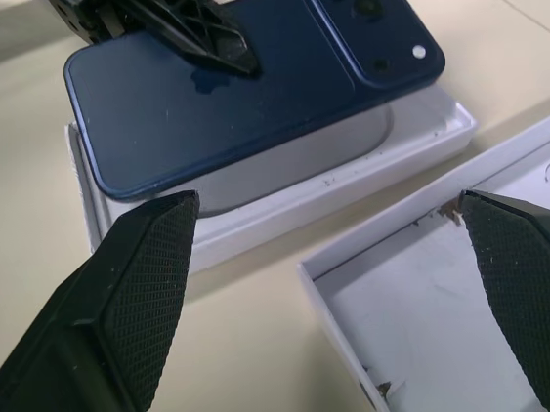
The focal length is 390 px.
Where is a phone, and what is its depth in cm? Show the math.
Pixel: (341, 45)
Opposite edges: (81, 133), (423, 24)
Apparent size = √((423 - 81)² + (133 - 24)²) = 359 px
Real size ≈ 16.9 cm
Depth = focal length × real size / apparent size = 390 × 16.9 / 359 = 18.4 cm
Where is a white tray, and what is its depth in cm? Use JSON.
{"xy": [395, 289], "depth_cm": 17.1}
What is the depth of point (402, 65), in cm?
18.5
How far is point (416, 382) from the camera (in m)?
0.15
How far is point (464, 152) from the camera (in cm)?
21.5
